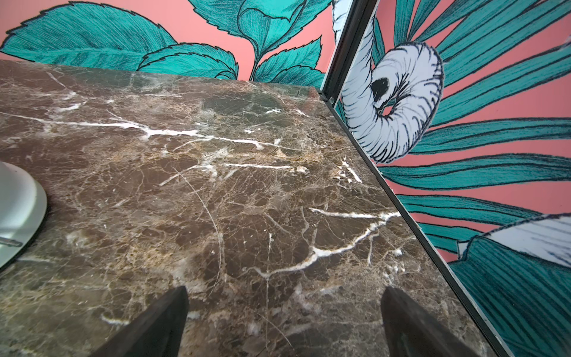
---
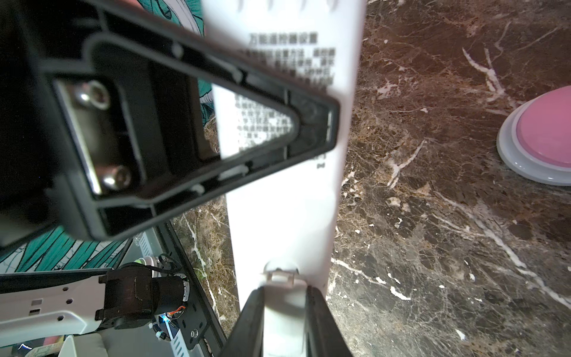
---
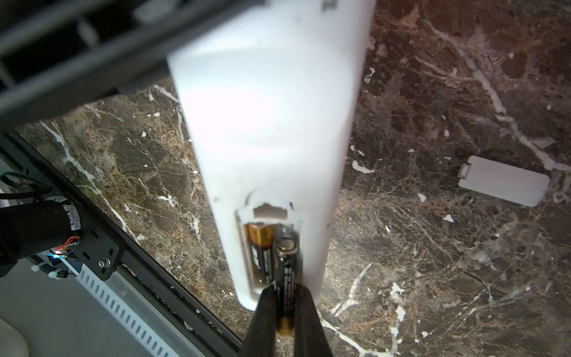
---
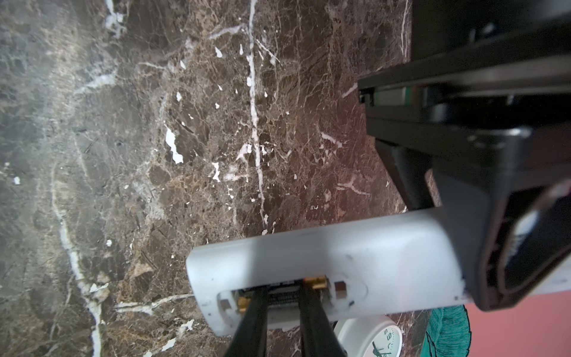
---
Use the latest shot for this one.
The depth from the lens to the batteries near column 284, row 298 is 9.3 cm.
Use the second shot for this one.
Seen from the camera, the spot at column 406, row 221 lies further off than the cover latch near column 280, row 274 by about 15.9 cm.
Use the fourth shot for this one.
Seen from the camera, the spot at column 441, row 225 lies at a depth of 8.4 cm.
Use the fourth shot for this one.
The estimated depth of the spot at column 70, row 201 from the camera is 16.0 cm.
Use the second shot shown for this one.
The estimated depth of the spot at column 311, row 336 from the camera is 6.7 cm.
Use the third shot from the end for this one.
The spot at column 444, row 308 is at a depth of 20.9 cm.
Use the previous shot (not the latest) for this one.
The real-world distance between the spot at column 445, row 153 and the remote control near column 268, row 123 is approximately 18.7 cm.
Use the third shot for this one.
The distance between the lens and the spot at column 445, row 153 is 17.3 cm.
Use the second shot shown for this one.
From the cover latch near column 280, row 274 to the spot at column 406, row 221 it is 22.1 cm.
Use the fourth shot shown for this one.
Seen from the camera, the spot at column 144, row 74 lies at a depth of 16.9 cm.
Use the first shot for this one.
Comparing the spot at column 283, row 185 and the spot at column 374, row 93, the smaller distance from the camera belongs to the spot at column 283, row 185.
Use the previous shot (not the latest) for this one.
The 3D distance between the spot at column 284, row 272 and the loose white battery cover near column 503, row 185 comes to 19.7 cm.
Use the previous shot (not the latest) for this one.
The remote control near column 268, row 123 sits 5.3 cm from the camera.
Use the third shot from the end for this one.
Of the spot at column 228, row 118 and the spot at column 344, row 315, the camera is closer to the spot at column 228, row 118.
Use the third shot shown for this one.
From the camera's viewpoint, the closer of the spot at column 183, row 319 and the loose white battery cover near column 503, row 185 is the loose white battery cover near column 503, row 185.
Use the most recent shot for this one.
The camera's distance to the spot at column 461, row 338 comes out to 44.8 cm.
